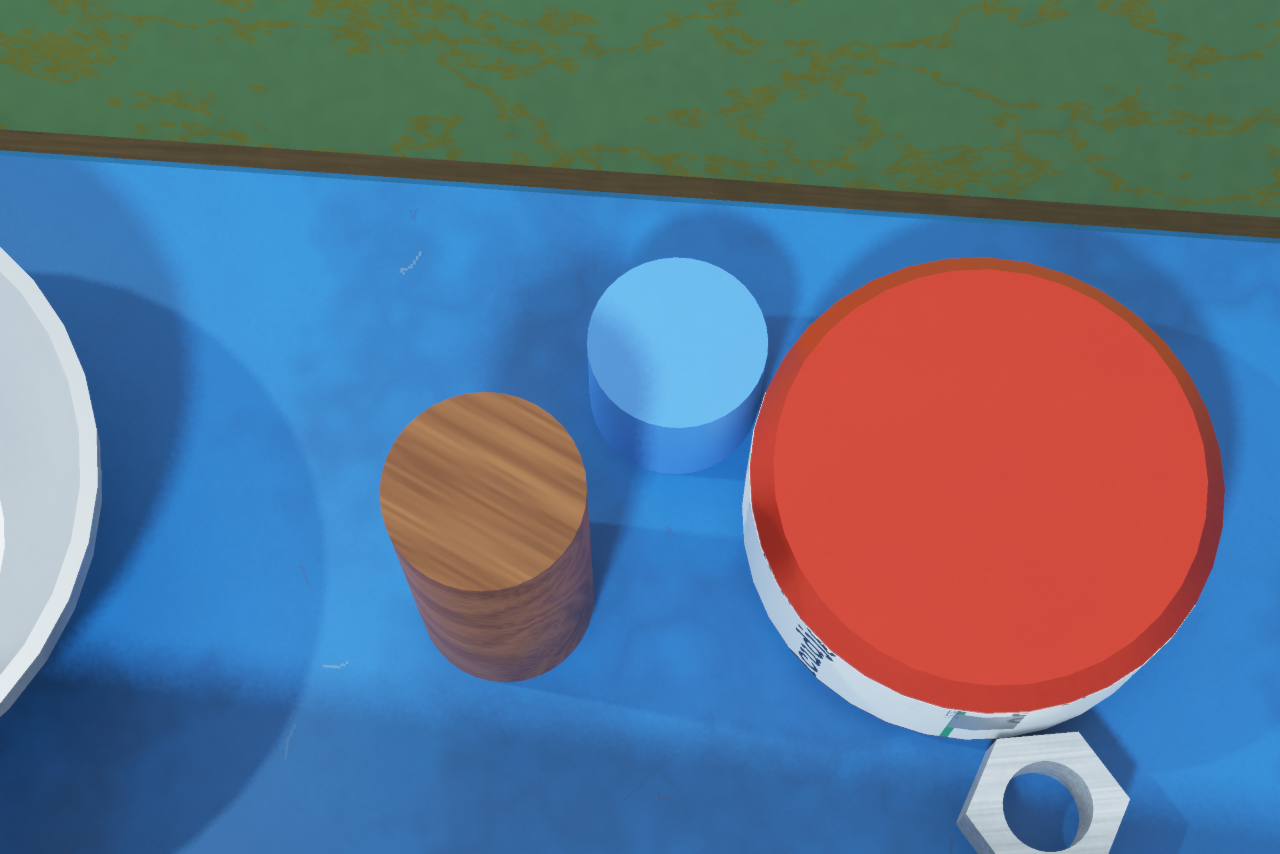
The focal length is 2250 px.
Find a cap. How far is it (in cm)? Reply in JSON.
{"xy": [676, 364], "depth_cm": 41.0}
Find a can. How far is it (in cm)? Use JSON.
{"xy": [980, 497], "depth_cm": 39.7}
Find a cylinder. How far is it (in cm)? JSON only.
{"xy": [492, 533], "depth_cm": 35.5}
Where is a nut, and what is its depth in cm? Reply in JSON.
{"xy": [1055, 763], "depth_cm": 40.5}
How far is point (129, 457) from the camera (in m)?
0.43
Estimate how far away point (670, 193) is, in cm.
127.9
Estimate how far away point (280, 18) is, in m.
1.13
